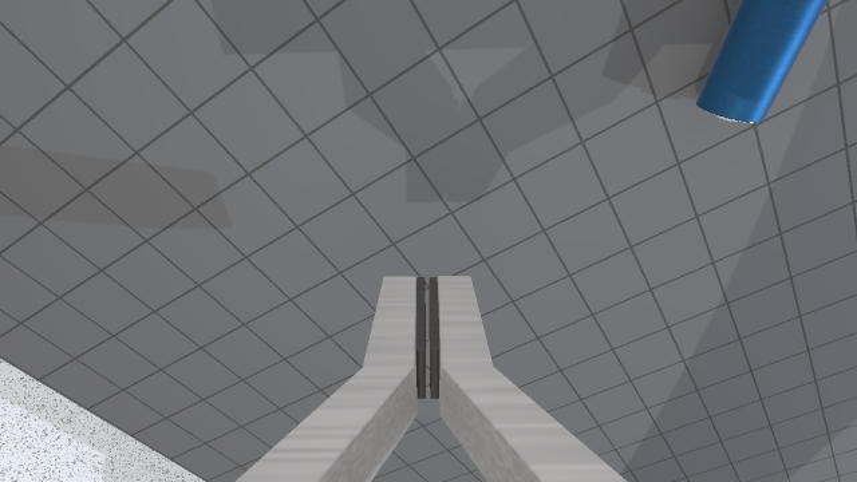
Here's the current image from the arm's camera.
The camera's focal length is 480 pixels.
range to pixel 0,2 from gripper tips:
10.9 centimeters
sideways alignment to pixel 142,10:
left by 5.9 centimeters
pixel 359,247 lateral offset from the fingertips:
left by 1.9 centimeters
